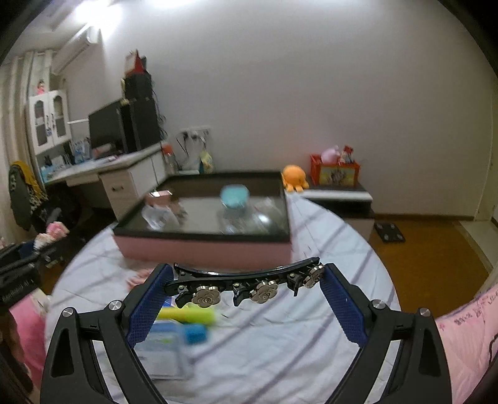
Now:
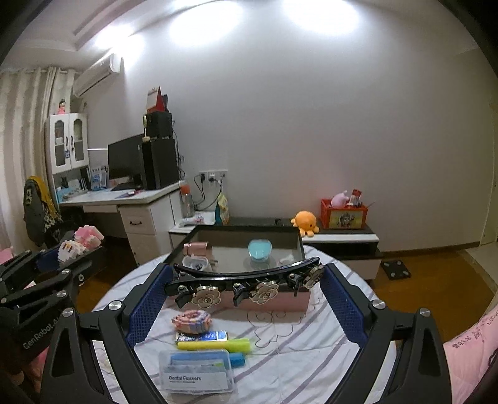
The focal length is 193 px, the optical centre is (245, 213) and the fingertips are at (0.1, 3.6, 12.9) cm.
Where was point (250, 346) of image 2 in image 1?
[214, 316]
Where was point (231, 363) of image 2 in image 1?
[189, 338]
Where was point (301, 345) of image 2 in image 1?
[281, 315]
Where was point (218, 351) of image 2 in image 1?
[169, 321]
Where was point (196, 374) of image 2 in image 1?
[144, 353]
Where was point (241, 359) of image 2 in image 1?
[201, 332]
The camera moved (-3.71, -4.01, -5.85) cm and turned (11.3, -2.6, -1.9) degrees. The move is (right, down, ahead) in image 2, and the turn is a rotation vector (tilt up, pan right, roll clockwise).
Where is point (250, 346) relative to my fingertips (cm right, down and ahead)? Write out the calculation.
Same point in image 1: (214, 316)
Lens distortion: too large to triangulate
Estimated depth: about 21.8 cm
Right of the camera: about 0.7 cm
Down from the camera: about 18.4 cm
Offset = (right, down, depth) - fingertips = (0.7, 18.4, 21.8) - (0.1, 3.6, 12.9) = (0.6, 14.8, 8.9) cm
Between the fingers? no
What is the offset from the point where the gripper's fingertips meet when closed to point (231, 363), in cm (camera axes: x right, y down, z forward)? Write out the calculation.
Same point in image 1: (189, 338)
Lens distortion: too large to triangulate
Estimated depth: about 19.5 cm
Right of the camera: about -1.8 cm
Down from the camera: about 19.9 cm
Offset = (right, down, depth) - fingertips = (-1.8, 19.9, 19.5) - (0.1, 3.6, 12.9) = (-1.9, 16.3, 6.6) cm
Between the fingers? no
